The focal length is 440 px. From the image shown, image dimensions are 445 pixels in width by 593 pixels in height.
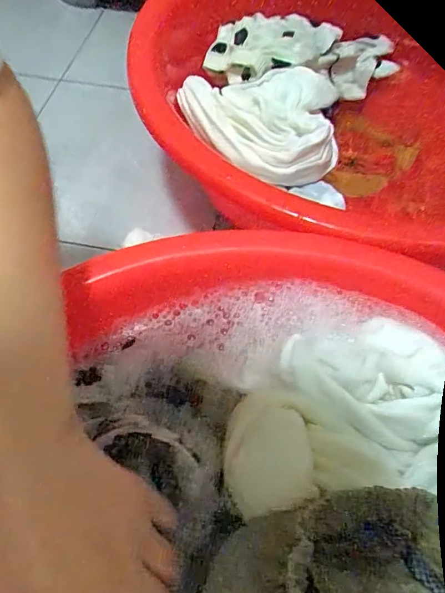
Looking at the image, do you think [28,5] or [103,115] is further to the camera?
[28,5]

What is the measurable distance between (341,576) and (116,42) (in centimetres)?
75.2

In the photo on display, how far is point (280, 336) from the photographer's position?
1.053ft

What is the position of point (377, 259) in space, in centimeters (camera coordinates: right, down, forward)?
(11.2, -2.7, 31.7)

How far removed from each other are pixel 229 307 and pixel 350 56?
37.2cm

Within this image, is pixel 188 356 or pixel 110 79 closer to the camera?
pixel 188 356

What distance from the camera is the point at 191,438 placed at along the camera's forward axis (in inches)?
11.65

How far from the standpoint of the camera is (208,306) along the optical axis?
1.119 feet

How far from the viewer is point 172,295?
33.7 cm

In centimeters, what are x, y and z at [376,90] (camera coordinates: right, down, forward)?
(20.2, -27.1, 57.5)

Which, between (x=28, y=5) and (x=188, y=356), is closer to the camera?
(x=188, y=356)

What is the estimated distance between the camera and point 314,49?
1.617 ft

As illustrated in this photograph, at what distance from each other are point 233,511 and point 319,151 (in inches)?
12.88

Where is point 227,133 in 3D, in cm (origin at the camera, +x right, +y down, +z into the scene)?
(0.6, -17.7, 47.3)

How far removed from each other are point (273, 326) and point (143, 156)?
1.054ft

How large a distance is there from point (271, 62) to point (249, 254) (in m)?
0.247

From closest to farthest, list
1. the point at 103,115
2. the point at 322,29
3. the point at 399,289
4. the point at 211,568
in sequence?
the point at 211,568 < the point at 399,289 < the point at 322,29 < the point at 103,115

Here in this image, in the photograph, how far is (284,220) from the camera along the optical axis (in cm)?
34.3

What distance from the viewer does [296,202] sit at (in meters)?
0.337

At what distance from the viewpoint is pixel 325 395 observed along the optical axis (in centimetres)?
28.7

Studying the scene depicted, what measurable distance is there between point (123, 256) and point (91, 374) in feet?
0.285

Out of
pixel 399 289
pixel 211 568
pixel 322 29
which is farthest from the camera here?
pixel 322 29

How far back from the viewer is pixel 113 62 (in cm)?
66.9
